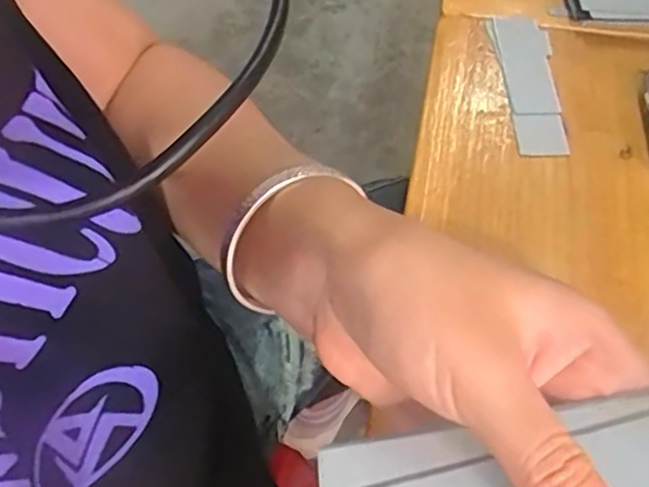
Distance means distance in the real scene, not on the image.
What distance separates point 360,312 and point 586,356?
0.217 ft

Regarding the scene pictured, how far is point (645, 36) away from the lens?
1.185ft

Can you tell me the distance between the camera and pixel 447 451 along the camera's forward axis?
0.589 feet

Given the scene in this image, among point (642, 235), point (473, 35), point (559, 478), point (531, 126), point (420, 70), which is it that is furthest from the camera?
point (420, 70)

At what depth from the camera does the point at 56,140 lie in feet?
0.713

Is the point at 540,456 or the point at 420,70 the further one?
the point at 420,70

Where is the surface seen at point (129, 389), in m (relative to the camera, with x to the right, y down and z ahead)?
(-0.075, 0.057, 0.275)

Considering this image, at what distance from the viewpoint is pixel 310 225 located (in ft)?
0.675

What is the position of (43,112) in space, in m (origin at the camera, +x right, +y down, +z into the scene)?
(-0.085, -0.041, 0.213)

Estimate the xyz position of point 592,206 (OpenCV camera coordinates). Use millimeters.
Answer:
(130, -18, 299)

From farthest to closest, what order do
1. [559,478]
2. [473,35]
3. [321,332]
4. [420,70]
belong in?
[420,70] > [473,35] > [321,332] > [559,478]

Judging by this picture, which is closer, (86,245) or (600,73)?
(86,245)

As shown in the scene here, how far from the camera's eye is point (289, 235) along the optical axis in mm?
218

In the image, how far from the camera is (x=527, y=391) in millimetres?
165

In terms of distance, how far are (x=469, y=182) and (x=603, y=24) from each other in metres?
0.147

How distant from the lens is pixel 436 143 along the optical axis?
1.064 ft

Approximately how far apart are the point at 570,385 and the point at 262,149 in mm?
143

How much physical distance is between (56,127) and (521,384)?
0.530 feet

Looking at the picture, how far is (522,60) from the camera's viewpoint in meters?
0.355

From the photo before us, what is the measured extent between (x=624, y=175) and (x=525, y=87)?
76mm

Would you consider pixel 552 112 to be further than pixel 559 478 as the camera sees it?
Yes

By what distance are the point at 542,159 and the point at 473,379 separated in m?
0.182

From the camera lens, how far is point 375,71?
5.127ft
